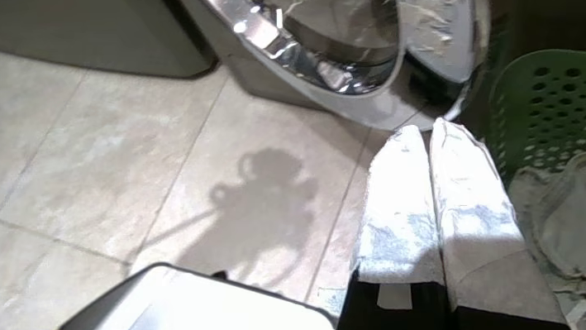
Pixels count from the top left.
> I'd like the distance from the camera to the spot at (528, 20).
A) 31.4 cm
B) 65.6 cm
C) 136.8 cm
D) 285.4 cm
B) 65.6 cm
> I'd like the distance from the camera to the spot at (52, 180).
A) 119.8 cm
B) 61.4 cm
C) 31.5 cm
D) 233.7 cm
A) 119.8 cm
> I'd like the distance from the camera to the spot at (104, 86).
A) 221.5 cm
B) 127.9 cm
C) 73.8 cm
B) 127.9 cm
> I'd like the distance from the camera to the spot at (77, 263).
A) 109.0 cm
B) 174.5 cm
A) 109.0 cm
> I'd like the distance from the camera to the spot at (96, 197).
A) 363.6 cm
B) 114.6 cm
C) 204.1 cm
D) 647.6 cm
B) 114.6 cm
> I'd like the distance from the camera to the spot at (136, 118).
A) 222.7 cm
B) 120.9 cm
B) 120.9 cm
